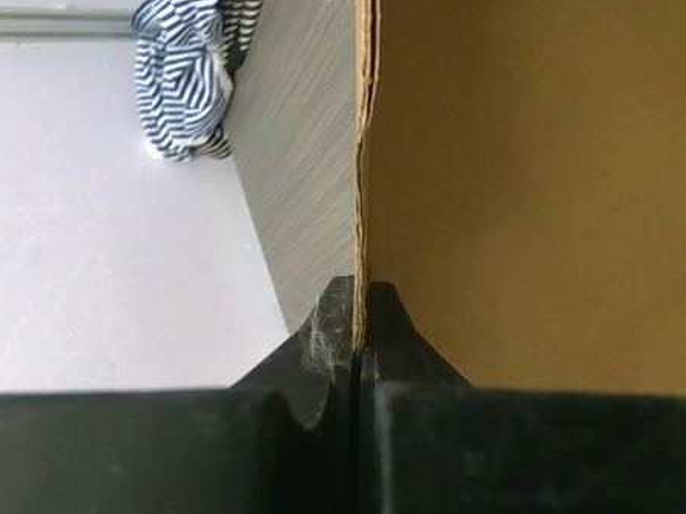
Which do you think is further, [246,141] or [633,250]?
[246,141]

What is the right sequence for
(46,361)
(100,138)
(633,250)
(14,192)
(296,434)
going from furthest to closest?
1. (100,138)
2. (14,192)
3. (46,361)
4. (633,250)
5. (296,434)

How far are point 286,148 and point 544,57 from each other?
1.465 ft

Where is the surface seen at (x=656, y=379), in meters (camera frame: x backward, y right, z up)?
(-0.191, 0.100, -0.039)

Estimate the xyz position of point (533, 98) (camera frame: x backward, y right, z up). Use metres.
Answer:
(-0.155, 0.050, 0.042)

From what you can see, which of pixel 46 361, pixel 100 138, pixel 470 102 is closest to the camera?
pixel 470 102

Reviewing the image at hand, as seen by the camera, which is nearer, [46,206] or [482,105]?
[482,105]

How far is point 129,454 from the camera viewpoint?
34 mm

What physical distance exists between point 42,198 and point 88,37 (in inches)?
8.94

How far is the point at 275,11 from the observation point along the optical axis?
54.7 centimetres

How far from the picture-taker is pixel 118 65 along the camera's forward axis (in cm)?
75.7

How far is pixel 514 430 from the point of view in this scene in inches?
1.33

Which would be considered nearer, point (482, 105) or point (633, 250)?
point (482, 105)

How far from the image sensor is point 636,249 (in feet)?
0.573

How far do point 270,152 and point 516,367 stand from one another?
0.472 m

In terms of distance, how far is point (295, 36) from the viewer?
525mm

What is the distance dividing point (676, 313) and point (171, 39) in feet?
1.756

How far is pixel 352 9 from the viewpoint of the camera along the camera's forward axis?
443 millimetres

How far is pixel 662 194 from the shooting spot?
17.1cm

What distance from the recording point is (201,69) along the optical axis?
2.045 feet

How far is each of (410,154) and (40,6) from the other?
0.720 meters

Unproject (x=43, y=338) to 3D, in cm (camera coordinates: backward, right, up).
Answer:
(-61.8, -30.2, -8.1)

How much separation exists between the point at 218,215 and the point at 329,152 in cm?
27.3
